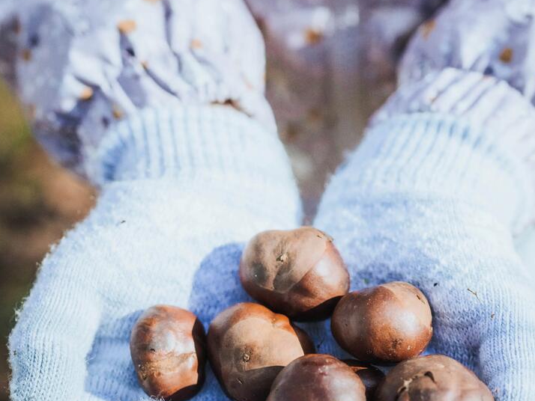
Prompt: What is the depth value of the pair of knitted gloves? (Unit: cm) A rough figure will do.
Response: 36

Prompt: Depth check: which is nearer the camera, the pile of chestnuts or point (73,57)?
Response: pile of chestnuts

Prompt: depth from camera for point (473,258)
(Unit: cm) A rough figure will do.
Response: 33

